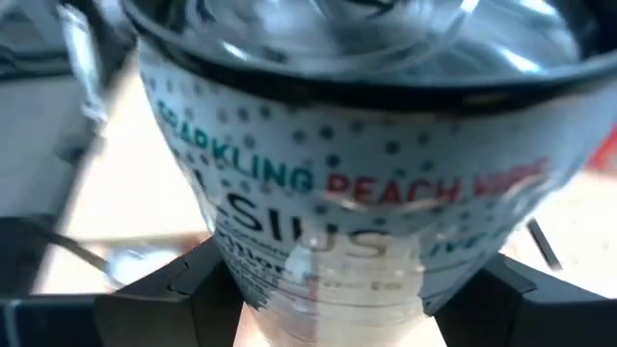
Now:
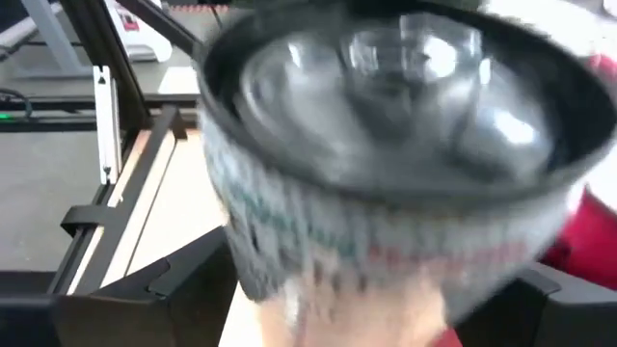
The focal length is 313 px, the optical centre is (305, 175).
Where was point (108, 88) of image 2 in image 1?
[77, 29]
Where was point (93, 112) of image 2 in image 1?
[70, 59]
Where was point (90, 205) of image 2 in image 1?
[77, 135]
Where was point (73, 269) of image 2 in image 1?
[70, 185]
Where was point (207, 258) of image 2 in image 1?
on the gripper
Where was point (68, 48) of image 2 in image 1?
[50, 19]
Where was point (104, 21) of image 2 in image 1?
out of view
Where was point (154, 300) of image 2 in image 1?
on the gripper
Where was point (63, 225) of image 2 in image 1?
[56, 152]
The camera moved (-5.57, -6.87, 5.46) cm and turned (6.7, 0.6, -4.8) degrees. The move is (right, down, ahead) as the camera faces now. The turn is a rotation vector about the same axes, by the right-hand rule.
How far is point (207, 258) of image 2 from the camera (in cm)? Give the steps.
Match in image 1: it moves with the camera, so can't triangulate
Depth by eye ≈ 7.5 cm
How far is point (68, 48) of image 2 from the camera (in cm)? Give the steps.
Match in image 1: (50, 19)
Lens distortion: small
Without the rotation = (50, 19) rotated by (-6.7, -0.6, 4.8) degrees = (70, 42)
Shift in y = 42 − 48 = -6 px, too small to triangulate
Depth by eye ≈ 189.2 cm
